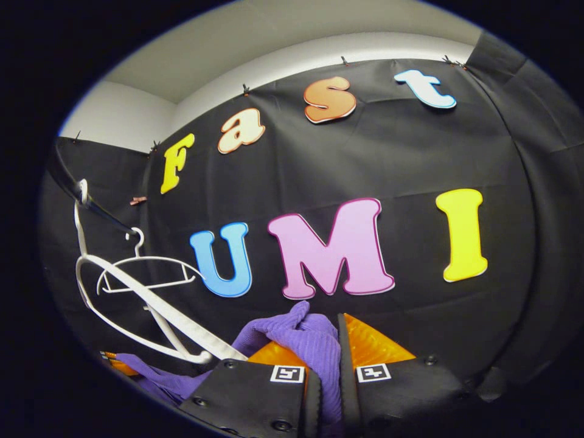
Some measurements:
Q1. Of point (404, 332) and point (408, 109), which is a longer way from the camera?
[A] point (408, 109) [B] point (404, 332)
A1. A

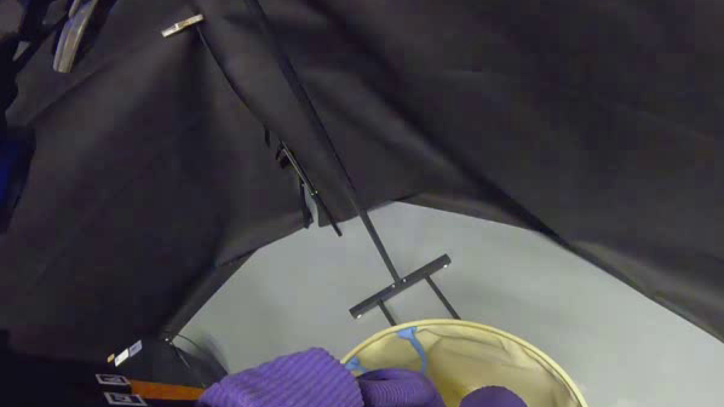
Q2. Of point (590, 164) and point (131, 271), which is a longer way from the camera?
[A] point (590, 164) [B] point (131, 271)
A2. B

